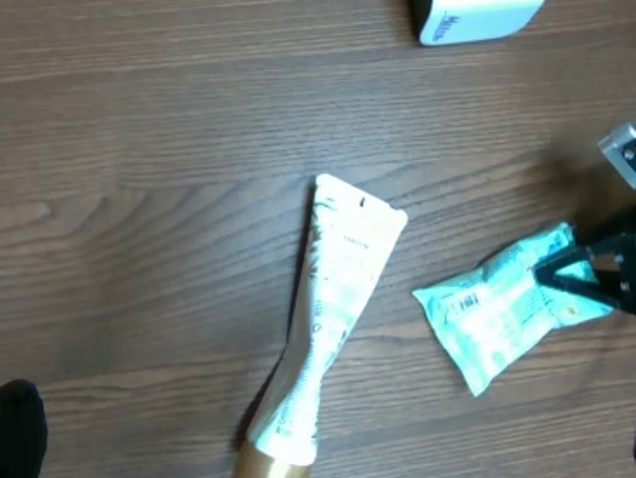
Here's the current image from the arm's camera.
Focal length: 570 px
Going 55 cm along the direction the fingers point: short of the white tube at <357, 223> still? no
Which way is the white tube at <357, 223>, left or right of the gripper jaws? right
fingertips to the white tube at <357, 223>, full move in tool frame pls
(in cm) right 1.8 cm, then down 10.7 cm, then forward 28.1 cm
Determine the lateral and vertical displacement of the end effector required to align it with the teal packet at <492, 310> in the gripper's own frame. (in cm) right 11.9 cm, then down 17.5 cm
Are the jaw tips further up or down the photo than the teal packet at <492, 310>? down
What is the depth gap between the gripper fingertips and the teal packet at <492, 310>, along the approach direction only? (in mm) 272 mm
